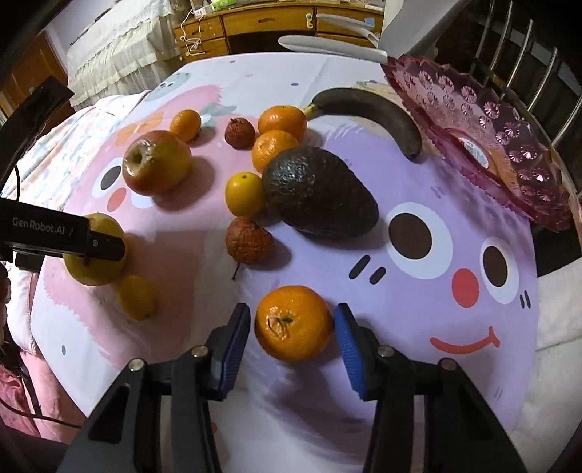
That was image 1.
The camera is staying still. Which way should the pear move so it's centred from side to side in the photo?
Right
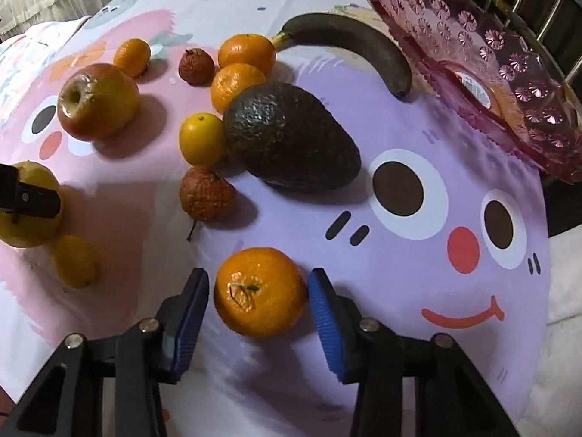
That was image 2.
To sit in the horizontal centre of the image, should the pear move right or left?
Right
